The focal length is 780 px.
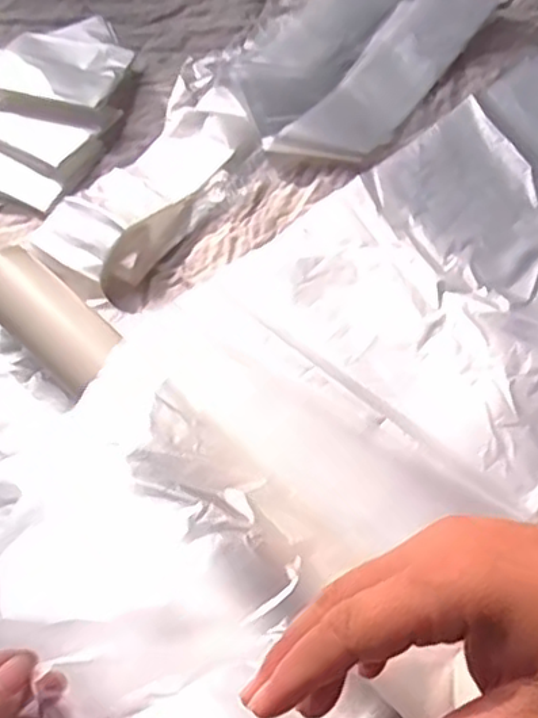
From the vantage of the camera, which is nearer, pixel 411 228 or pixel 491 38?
pixel 411 228

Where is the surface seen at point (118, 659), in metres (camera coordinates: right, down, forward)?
(-0.068, 0.136, 0.350)

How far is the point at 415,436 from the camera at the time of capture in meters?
0.385

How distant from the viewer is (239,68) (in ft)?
1.669

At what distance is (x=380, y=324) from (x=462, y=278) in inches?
2.12

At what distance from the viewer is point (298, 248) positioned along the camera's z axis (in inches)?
17.76

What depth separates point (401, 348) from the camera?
1.367ft

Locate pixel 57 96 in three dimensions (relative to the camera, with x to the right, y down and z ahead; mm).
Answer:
(-132, -163, 511)

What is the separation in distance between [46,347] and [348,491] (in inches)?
6.65

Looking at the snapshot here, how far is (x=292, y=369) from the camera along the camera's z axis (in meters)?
0.411

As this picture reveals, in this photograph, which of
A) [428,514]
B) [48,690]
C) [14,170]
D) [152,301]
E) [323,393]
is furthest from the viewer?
[14,170]

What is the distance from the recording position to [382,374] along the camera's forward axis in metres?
0.409

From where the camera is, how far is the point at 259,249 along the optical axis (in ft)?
1.505

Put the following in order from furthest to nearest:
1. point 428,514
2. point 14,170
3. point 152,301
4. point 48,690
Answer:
1. point 14,170
2. point 152,301
3. point 428,514
4. point 48,690

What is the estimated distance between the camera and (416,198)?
461mm

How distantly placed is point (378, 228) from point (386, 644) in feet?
0.929

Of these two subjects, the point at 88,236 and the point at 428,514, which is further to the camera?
the point at 88,236

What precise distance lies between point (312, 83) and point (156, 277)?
0.168 metres

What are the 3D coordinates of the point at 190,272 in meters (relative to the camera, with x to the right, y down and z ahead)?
(-0.045, -0.049, 0.457)

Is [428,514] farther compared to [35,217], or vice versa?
[35,217]

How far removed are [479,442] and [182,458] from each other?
0.150 m

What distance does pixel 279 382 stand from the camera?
40.6cm

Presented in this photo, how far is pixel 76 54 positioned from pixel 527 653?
468 millimetres
